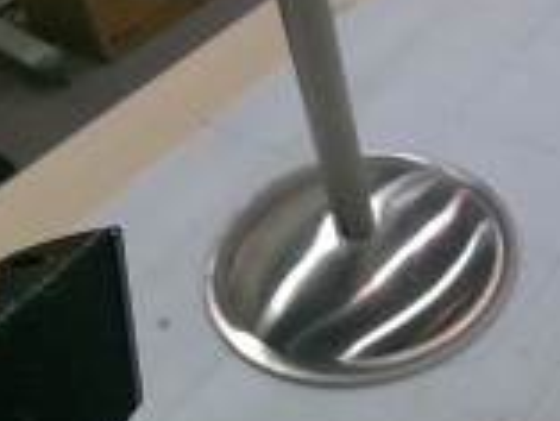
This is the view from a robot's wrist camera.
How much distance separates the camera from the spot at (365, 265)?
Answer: ~35.0 cm
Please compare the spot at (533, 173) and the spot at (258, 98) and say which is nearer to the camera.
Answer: The spot at (533, 173)
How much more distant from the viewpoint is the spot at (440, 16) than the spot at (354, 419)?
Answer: ~20.3 cm
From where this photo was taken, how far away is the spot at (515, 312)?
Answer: ~32.5 cm
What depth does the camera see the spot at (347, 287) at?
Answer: ~34.4 cm
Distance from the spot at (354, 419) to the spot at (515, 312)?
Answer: ~8.4 cm
